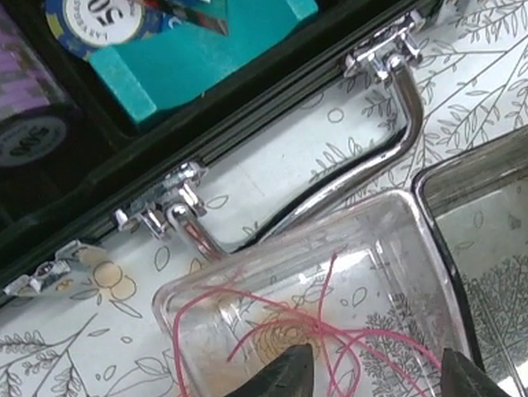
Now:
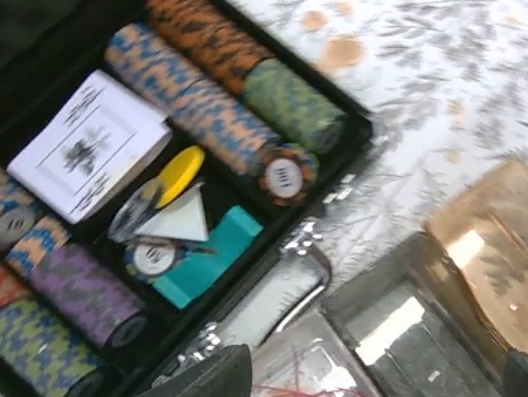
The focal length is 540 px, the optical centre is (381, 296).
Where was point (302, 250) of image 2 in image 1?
[383, 72]
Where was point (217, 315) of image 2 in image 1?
[202, 152]
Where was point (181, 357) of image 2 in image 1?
[122, 214]
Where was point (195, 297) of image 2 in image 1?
[167, 108]
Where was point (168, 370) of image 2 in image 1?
[94, 232]
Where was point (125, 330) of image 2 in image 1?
[21, 136]
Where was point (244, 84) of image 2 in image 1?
out of view
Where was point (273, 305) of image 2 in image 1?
[304, 161]
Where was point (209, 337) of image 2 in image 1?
[182, 189]
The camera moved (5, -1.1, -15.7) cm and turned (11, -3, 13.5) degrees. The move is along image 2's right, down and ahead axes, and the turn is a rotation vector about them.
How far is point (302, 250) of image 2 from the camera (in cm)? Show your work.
Same point in image 1: (383, 72)
Lens distortion: small
Without the rotation = (383, 72) rotated by (-11, 3, -13.5) degrees = (373, 187)
Disparity in x = 373 - 302 = 71 px
Pixels from centre = 373 - 381 = -8 px
Depth = (focal length * move right - pixels from centre * move ahead) / disparity = (540 * 5 - (-8) * (-15.7)) / 71 = (2700 - 125.6) / 71 = 2574.4 / 71 = 36.3 cm
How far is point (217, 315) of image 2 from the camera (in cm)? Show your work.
Same point in image 1: (202, 152)
Lens distortion: small
Without the rotation = (202, 152) rotated by (-11, 3, -13.5) degrees = (221, 300)
Disparity in y = 300 - 315 = -15 px
Pixels from centre = 300 - 296 = 4 px
Depth = (focal length * move down - pixels from centre * move ahead) / disparity = (540 * (-1.1) - 4 * (-15.7)) / (-15) = (-594 - (-62.8)) / (-15) = -531.2 / (-15) = 35.4 cm
